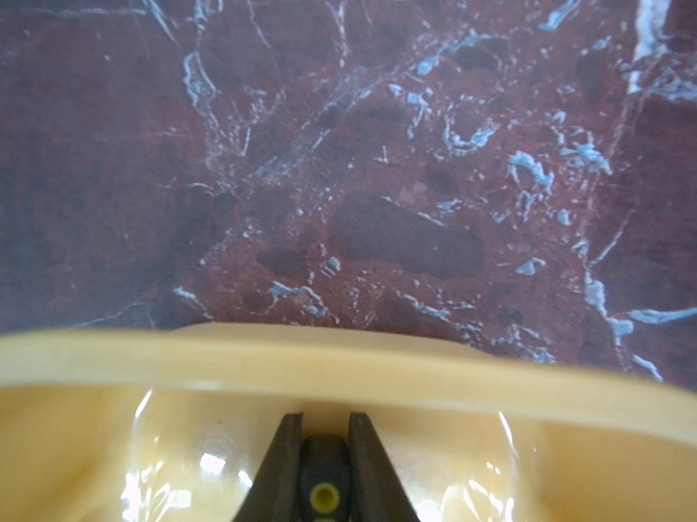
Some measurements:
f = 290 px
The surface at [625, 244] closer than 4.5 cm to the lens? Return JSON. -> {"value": false}
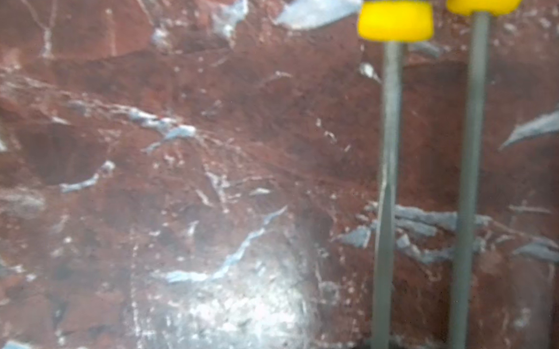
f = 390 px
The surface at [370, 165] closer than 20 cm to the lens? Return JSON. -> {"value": true}
